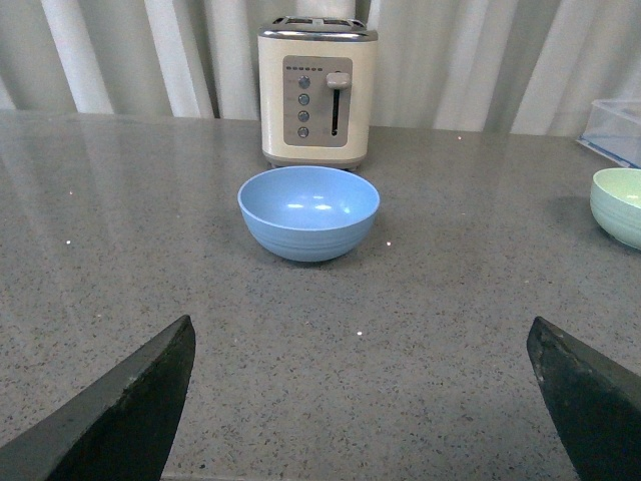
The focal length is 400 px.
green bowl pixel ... x=618, y=206
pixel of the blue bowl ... x=309, y=210
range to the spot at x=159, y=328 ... 0.305 m
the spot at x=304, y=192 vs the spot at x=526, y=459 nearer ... The spot at x=526, y=459
